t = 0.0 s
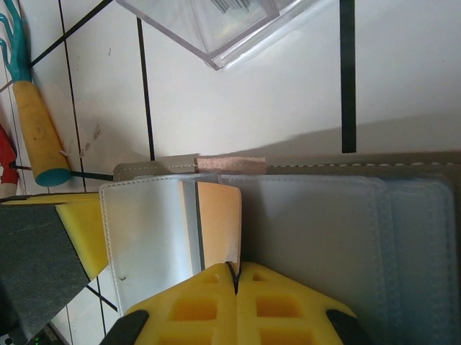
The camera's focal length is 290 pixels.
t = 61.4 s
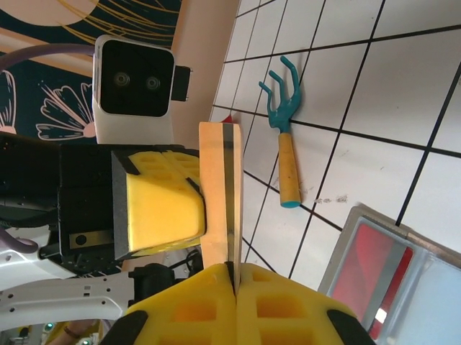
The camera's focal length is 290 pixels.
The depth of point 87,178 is 16 cm.
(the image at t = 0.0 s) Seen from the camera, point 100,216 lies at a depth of 13 cm.
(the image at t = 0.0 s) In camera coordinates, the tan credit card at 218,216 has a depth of 10 cm.
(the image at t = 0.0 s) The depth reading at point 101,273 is 22 cm.
